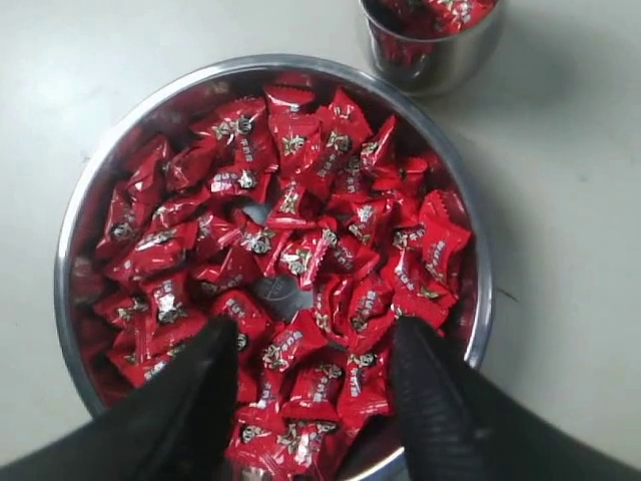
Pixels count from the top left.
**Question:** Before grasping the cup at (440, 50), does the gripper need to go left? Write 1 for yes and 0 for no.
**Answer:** 0

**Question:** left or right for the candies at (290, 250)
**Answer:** My answer: left.

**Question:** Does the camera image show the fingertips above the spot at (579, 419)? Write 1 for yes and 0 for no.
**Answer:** 1.

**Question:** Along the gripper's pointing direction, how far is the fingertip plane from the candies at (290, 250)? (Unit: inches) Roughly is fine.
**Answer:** 6 inches forward.

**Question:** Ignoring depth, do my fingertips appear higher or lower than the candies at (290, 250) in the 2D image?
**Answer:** The fingertips are lower in the 2D image.

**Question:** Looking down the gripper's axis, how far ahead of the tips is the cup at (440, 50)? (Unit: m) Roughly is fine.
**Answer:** 0.13 meters or so.

